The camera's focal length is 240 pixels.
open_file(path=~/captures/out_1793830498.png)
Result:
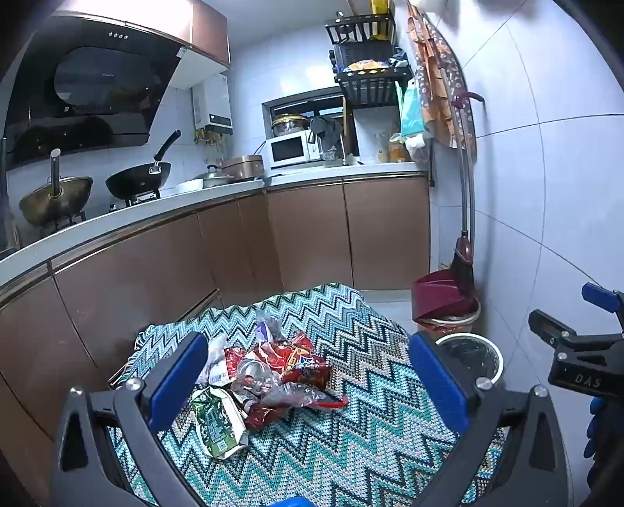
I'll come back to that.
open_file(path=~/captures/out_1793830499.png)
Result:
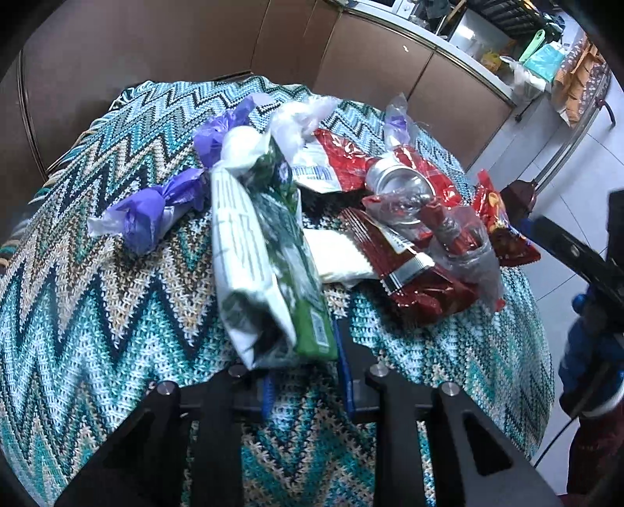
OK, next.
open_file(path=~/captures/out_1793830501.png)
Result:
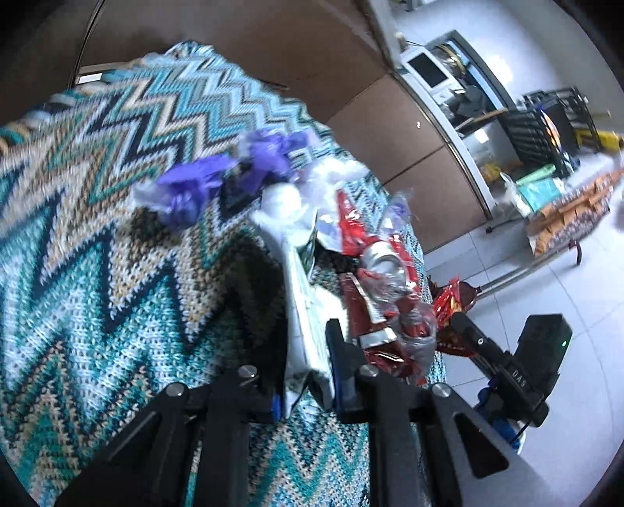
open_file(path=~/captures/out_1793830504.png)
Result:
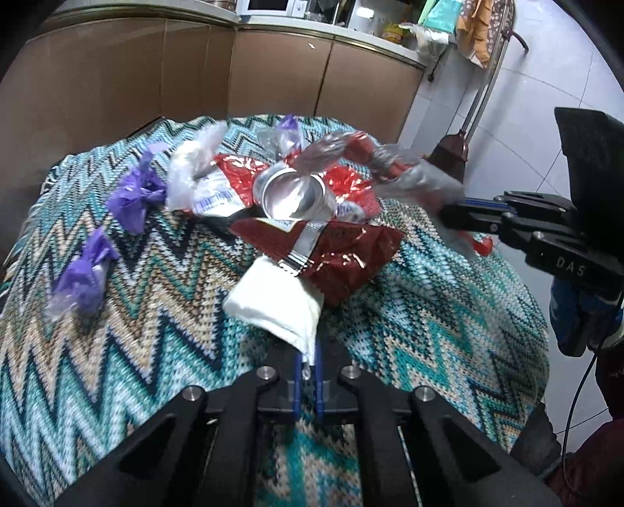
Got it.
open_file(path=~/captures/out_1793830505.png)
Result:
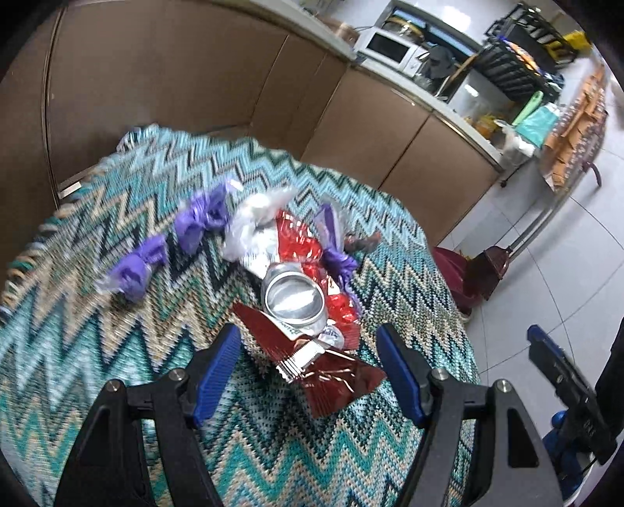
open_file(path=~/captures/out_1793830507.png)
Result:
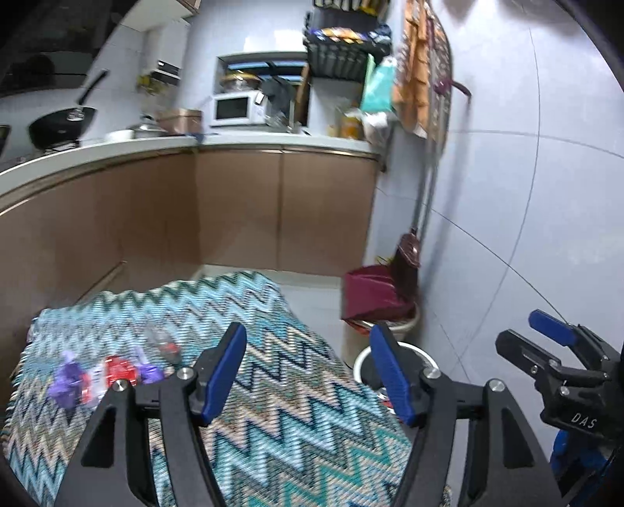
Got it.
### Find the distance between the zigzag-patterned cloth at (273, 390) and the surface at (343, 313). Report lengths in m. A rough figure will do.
0.47

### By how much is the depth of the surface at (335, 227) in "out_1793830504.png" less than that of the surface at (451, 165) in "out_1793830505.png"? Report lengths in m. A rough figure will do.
0.82

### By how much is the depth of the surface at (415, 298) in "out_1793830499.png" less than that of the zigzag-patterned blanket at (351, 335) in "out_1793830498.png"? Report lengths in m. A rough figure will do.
0.33

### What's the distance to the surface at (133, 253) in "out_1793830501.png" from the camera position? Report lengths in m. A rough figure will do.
0.10

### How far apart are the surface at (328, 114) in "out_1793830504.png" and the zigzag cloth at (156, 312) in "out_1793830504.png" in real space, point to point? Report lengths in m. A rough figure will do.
1.18

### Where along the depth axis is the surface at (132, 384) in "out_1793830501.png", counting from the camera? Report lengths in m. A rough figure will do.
0.08

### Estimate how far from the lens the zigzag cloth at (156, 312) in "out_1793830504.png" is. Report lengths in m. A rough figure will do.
0.13

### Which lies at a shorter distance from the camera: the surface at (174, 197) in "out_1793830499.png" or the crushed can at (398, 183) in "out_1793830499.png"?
surface at (174, 197) in "out_1793830499.png"

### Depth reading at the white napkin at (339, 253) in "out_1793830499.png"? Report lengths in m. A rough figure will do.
0.14

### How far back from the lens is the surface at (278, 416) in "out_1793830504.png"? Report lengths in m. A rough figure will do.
0.07

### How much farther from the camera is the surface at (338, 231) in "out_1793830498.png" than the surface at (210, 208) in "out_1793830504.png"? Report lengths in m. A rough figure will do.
1.14

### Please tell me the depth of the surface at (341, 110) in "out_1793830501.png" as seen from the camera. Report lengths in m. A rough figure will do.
1.03

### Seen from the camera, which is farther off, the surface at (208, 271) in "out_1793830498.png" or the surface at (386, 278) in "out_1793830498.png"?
surface at (386, 278) in "out_1793830498.png"

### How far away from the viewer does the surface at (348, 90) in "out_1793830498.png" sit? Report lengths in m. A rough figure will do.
1.13

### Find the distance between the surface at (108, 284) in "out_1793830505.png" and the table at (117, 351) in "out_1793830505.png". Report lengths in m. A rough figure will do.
0.05

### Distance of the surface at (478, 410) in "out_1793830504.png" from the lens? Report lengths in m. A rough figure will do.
0.13

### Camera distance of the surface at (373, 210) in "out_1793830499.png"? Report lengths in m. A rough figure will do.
0.14

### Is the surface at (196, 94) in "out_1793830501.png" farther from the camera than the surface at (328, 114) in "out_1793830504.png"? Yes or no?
No.

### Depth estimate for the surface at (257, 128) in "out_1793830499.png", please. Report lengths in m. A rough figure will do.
0.23

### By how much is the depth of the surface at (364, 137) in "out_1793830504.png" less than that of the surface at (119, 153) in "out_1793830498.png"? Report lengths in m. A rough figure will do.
0.74

